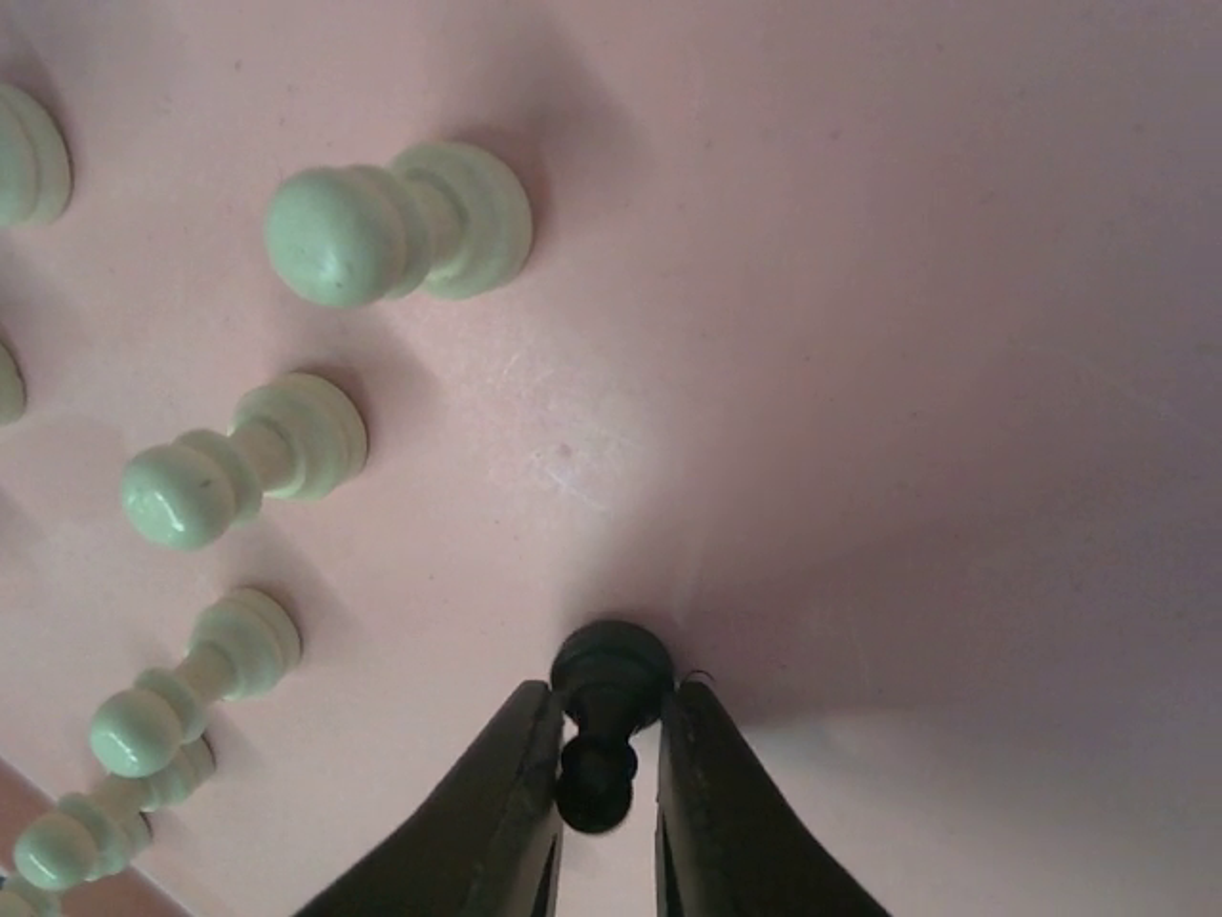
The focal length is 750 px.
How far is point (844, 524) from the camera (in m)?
0.082
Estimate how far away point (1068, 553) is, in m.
0.075
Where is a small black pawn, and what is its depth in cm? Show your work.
Location: (613, 669)
Edges: (562, 817), (631, 624)
Apparent size = √((631 − 562)² + (817 − 624)²) = 205 px
Real size ≈ 2.3 cm
Depth = focal length × real size / apparent size = 750 × 2.3 / 205 = 8.4 cm
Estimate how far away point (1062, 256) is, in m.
0.066
